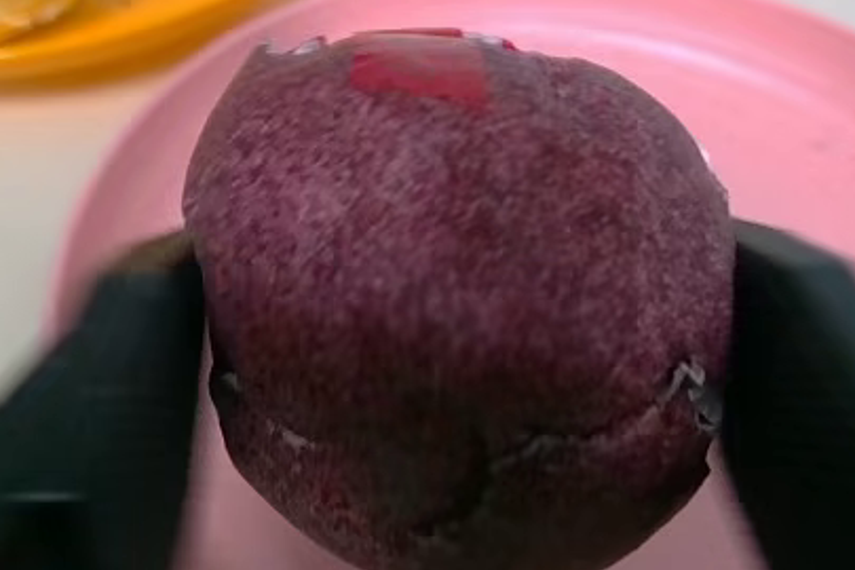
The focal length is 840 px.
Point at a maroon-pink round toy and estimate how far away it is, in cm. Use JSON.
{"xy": [461, 302], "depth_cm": 7.0}
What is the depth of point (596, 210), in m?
0.07
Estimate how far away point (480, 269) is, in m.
0.07
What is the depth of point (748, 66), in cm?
20.2
